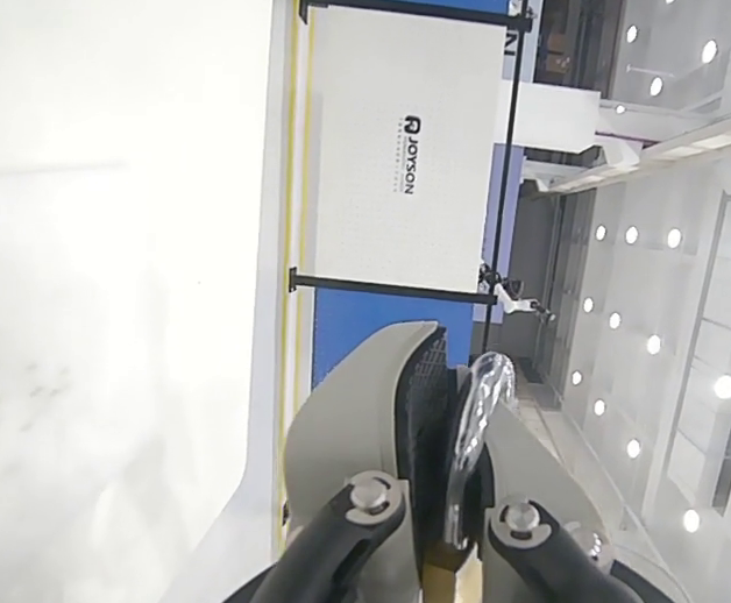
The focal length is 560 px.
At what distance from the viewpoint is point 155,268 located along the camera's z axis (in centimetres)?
43.7

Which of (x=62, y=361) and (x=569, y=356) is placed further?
(x=569, y=356)

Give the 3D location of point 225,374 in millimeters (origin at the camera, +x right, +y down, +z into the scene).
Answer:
(-146, 77, 611)

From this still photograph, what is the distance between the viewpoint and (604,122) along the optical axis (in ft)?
36.349

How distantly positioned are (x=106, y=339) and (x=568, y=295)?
12.864 metres

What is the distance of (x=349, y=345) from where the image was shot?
351.2 centimetres

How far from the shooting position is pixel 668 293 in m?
10.219

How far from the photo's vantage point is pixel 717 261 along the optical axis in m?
9.222

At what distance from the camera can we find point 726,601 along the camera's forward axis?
7380mm

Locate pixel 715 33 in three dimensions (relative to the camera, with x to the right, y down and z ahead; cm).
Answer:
(614.9, -482.9, 948.5)

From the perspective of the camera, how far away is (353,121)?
3.278 m

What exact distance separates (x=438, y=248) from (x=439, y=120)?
27.08 inches

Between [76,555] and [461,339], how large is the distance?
3.055 metres

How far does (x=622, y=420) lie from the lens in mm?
10830

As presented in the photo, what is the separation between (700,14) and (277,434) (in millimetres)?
11183

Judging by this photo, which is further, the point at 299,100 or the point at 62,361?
the point at 299,100

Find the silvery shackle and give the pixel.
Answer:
(480, 409)

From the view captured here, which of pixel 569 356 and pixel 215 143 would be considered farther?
pixel 569 356
